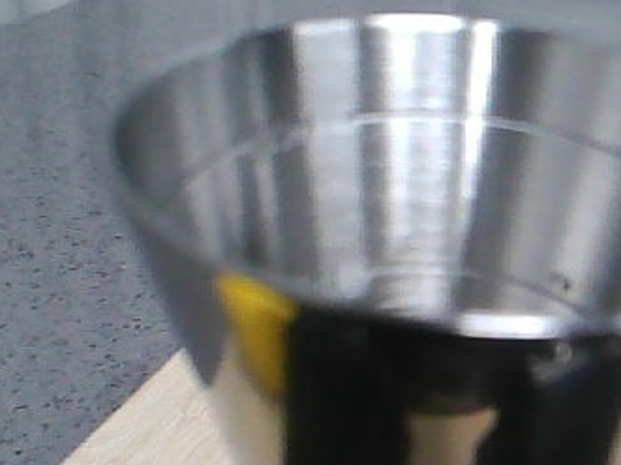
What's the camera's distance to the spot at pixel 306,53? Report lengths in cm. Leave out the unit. 10.8
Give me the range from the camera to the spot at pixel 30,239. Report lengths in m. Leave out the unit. 0.412
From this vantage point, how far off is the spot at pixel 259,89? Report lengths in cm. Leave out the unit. 10.6
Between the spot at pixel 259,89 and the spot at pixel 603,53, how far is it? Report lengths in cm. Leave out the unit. 4.0
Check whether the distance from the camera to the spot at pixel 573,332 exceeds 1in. Yes
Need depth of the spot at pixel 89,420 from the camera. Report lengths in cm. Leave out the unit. 31.2
